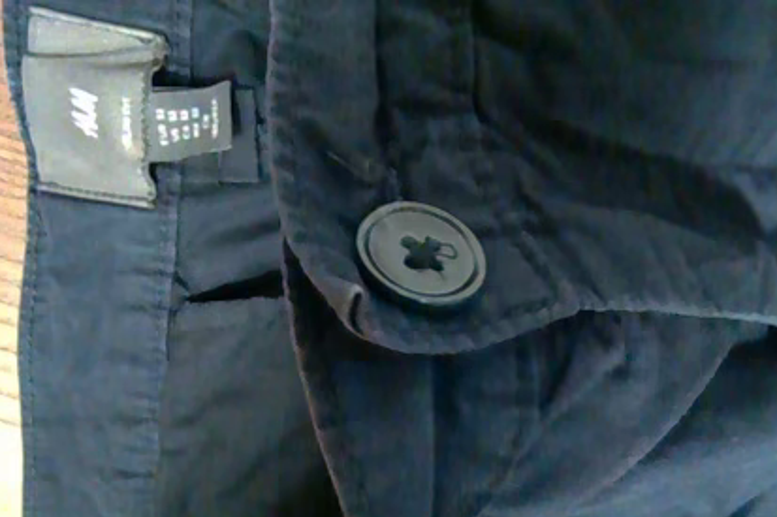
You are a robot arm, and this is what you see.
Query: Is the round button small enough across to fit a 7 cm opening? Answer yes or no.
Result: Yes.
